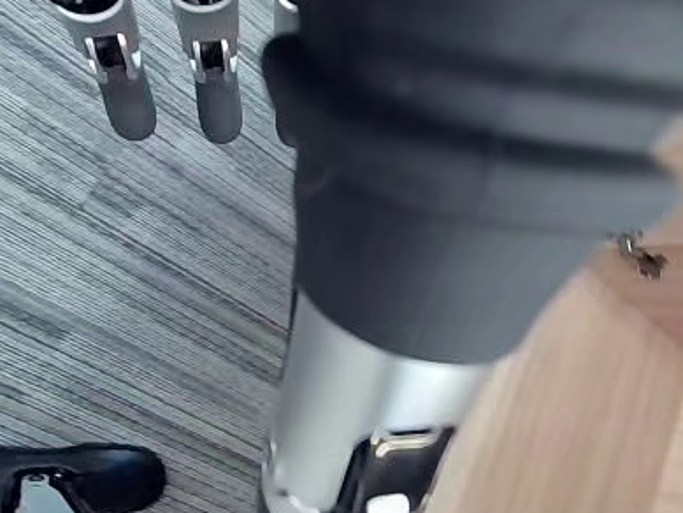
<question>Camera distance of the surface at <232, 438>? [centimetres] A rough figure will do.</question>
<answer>63 centimetres</answer>
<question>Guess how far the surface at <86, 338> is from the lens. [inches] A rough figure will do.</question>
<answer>22 inches</answer>
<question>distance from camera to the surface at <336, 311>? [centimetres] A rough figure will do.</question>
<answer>7 centimetres</answer>
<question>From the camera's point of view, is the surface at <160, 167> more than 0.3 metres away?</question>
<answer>yes</answer>
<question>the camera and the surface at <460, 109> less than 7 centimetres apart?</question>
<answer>yes</answer>
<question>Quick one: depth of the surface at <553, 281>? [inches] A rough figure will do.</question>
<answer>3 inches</answer>
